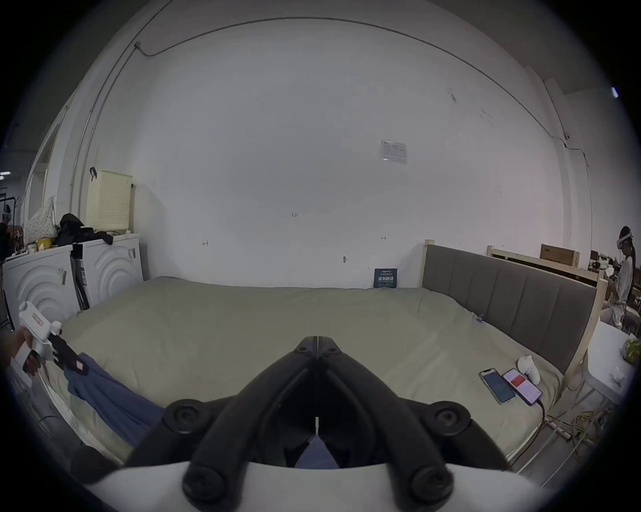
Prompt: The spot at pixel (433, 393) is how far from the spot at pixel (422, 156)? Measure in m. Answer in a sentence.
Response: The spot at pixel (422, 156) and the spot at pixel (433, 393) are 1.463m apart.

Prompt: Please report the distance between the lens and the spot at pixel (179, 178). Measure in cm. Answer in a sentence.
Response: The depth of the spot at pixel (179, 178) is 108.1cm.

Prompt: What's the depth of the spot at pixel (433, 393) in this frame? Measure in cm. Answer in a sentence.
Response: The distance from the camera to the spot at pixel (433, 393) is 34.7cm.

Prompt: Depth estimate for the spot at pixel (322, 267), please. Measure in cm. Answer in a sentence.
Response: From where the picture was taken, the spot at pixel (322, 267) is about 124.8cm away.

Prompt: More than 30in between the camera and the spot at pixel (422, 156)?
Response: Yes.

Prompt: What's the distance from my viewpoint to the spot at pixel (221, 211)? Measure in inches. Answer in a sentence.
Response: From where the picture was taken, the spot at pixel (221, 211) is about 45.2in away.

